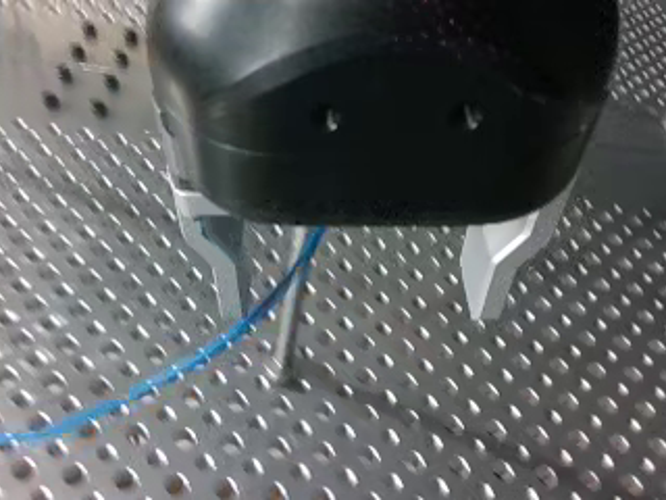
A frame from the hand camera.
Which has the lower depth value, the perforated metal table @ 538,417 or the surface at 612,196?
the perforated metal table @ 538,417
In three-dimensional space, how far apart are the thin metal post @ 288,336 and the surface at 7,284?
approx. 5.6 in
what depth is the surface at 205,307 at
approx. 12.3 in
Quick one: depth of the thin metal post @ 288,336?
approx. 10.8 in
please estimate depth for the surface at 463,419
approx. 11.6 in
